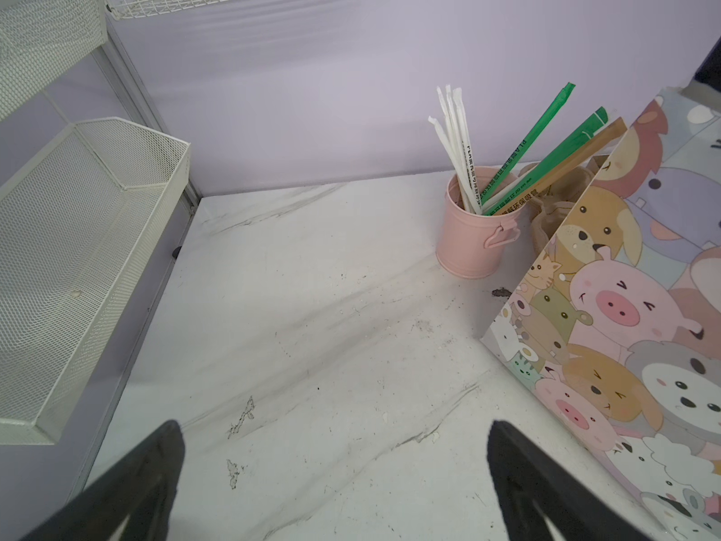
Distance from the spot at pixel (326, 355) to the spot at pixel (203, 244) (cm)? Number only.
31.6
what depth is the spot at pixel (622, 171) at
Use cm. Number only.
18.3
the spot at pixel (203, 244) further than 130 cm from cam
No.
How far does the spot at pixel (427, 268) lie from the point of view of this shot (cm)? Number only.
47.1
